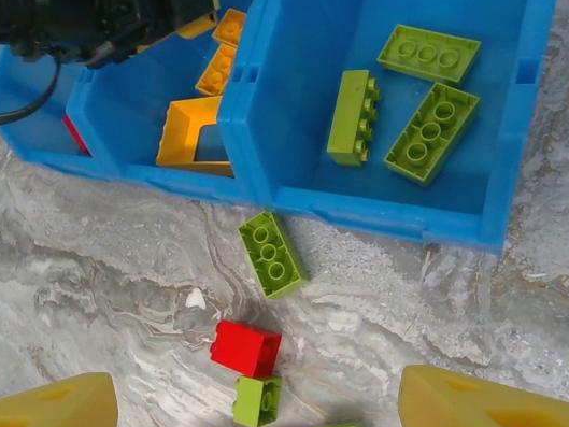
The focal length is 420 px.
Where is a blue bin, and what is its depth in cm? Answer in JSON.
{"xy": [323, 26], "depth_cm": 29.6}
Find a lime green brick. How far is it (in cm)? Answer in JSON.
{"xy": [418, 154], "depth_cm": 28.7}
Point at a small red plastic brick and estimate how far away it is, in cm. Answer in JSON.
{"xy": [246, 349], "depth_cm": 30.1}
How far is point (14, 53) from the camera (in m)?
0.222
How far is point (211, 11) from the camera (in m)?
0.268
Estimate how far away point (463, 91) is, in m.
0.272
